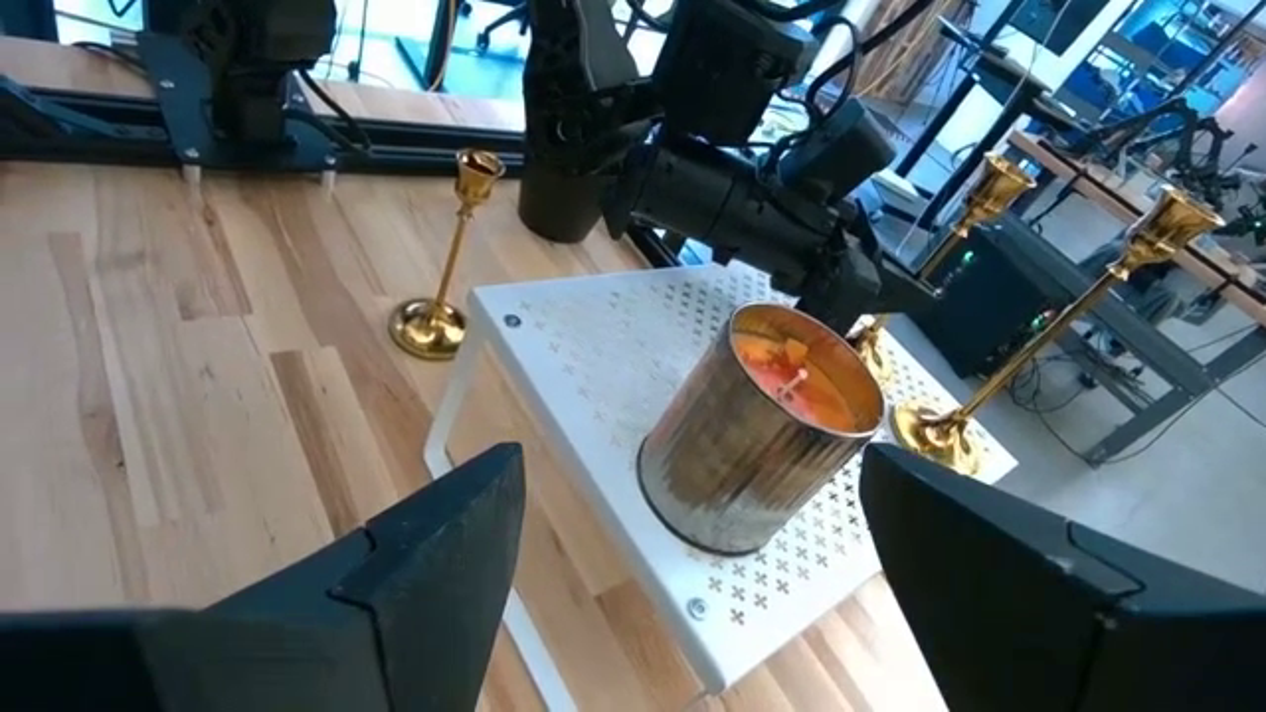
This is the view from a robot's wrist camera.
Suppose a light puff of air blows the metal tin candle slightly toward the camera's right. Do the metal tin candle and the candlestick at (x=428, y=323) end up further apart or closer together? further apart
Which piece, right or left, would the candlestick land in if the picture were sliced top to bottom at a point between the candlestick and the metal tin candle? left
